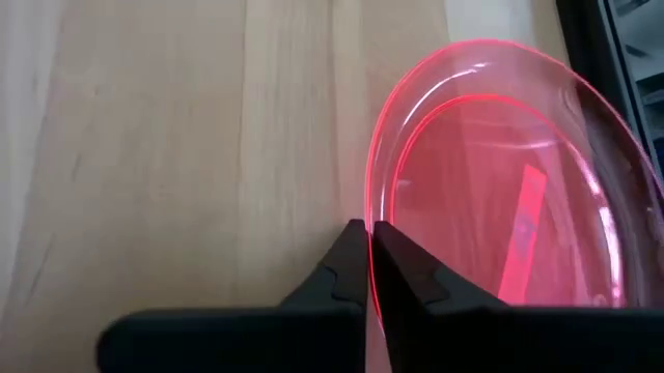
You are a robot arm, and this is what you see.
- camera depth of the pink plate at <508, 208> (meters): 0.143
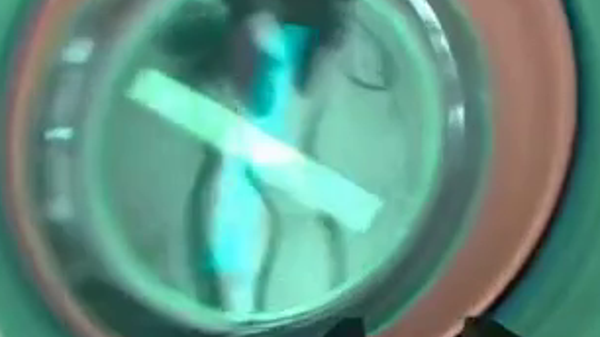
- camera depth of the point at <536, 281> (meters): 0.174
